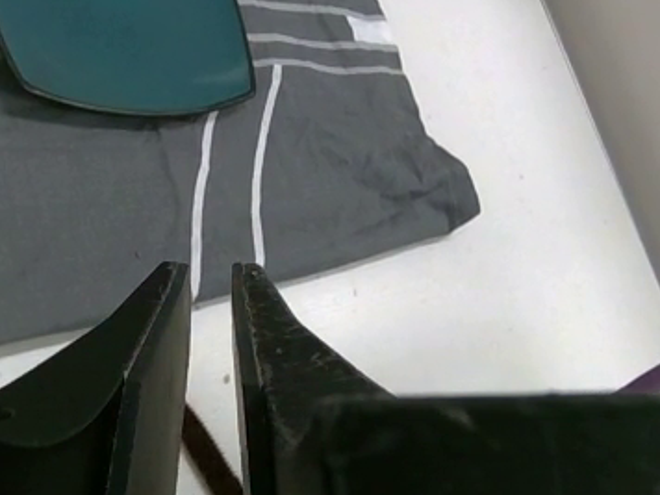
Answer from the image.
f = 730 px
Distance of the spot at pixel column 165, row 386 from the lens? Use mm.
115 millimetres, roughly.
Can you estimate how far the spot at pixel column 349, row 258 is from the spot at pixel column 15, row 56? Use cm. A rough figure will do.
About 26 centimetres apart.
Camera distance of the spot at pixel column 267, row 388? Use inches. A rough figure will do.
It's roughly 3 inches from the lens.
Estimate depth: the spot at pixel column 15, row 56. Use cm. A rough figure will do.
Around 38 centimetres.
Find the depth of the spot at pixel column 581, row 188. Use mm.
Estimated at 784 millimetres.
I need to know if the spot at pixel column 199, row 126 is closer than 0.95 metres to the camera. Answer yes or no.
yes
